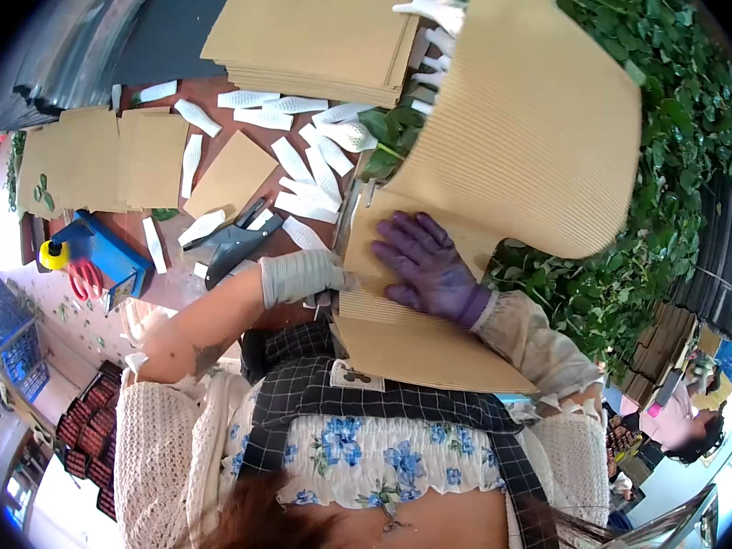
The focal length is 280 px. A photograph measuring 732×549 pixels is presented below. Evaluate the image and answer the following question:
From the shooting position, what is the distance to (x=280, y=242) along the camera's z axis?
39.0cm

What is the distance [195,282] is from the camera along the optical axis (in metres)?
0.380

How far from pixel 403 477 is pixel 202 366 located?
0.751 feet

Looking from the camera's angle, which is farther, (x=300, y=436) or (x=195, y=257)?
(x=195, y=257)

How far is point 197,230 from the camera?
343mm

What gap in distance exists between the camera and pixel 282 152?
1.109 ft

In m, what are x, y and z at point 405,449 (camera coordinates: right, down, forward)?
(0.027, 0.123, 0.170)

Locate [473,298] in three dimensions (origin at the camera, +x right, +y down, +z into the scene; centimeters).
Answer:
(13.9, 3.0, 34.3)

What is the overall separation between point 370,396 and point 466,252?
0.878 feet

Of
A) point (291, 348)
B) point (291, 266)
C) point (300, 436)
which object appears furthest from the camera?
point (291, 348)

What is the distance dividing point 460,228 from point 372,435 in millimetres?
289

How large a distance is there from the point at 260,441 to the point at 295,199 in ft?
0.947

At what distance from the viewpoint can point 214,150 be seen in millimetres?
331

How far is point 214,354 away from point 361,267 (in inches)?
8.08

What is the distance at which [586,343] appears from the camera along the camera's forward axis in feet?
1.253

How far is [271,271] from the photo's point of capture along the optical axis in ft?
0.934

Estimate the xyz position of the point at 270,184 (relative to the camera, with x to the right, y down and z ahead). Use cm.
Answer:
(-13.4, -12.5, 36.2)

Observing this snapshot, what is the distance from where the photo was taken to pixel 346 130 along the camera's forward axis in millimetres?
310

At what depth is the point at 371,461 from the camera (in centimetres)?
16.0

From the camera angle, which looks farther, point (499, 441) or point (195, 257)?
point (195, 257)

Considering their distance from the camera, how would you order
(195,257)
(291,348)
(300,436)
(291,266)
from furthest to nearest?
(195,257) > (291,348) > (291,266) > (300,436)

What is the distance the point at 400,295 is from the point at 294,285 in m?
0.130
